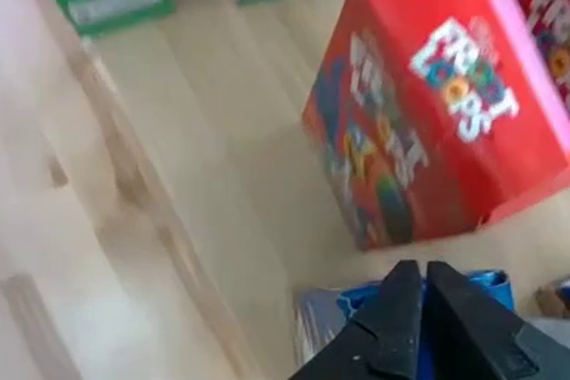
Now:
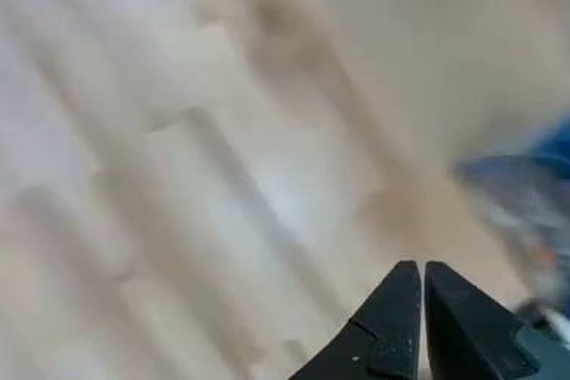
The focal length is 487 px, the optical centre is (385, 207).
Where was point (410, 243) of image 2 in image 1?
out of view
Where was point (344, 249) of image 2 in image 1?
out of view
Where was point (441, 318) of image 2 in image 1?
on the gripper
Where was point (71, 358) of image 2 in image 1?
out of view
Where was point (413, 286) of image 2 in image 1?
on the gripper
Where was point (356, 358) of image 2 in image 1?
on the gripper
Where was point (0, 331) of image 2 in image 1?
out of view
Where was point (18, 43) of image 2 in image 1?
out of view
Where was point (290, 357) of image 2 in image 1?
out of view
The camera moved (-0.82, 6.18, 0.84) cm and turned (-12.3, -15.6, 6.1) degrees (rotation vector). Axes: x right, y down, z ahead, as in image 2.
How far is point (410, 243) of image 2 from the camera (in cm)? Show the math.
In image 1: out of view, so can't triangulate
Estimated depth ≈ 36.8 cm
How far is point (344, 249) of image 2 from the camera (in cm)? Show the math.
In image 1: out of view, so can't triangulate
Estimated depth ≈ 36.8 cm
